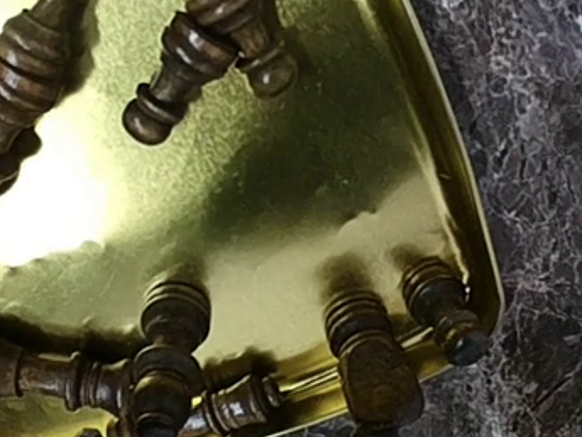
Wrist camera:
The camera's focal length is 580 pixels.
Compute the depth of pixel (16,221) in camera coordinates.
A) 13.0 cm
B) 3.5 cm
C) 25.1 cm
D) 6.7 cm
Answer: A
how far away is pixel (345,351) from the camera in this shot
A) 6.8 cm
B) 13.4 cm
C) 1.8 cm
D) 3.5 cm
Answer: B
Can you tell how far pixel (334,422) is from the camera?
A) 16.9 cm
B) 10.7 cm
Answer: A
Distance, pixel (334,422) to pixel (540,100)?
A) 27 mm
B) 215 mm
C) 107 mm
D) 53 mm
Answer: C
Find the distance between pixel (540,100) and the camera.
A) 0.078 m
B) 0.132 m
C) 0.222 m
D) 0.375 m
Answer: B
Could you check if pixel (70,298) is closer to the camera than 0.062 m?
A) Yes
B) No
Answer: B
